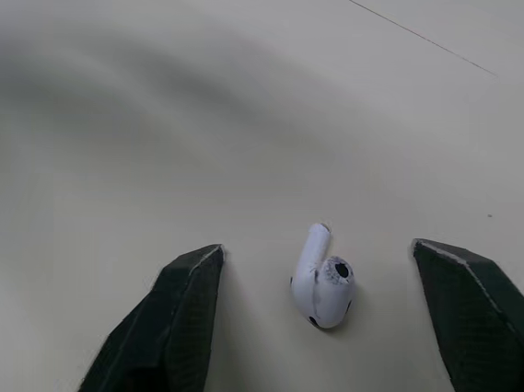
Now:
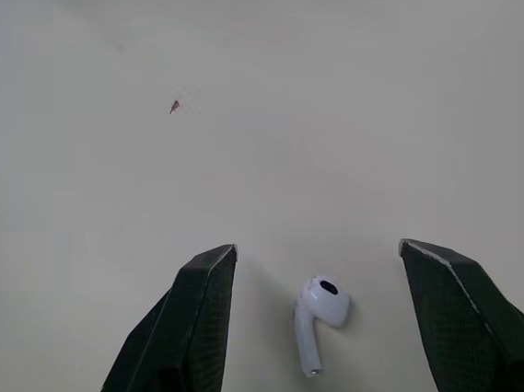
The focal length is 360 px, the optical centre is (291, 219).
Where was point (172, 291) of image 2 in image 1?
on the gripper
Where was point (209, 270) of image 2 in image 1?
on the gripper
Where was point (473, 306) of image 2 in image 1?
on the gripper
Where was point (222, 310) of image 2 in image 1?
on the gripper
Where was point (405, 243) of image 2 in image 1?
on the gripper
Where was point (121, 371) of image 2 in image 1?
on the gripper
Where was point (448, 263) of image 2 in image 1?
on the gripper
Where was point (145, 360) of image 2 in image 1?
on the gripper
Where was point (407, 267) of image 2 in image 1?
on the gripper
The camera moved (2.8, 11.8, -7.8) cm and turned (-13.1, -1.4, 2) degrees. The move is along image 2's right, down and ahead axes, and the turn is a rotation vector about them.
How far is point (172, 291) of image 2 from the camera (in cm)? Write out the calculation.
In image 1: it moves with the camera, so can't triangulate
Depth by eye: about 7.0 cm
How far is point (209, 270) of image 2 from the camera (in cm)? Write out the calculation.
In image 1: it moves with the camera, so can't triangulate
Depth by eye: about 7.5 cm
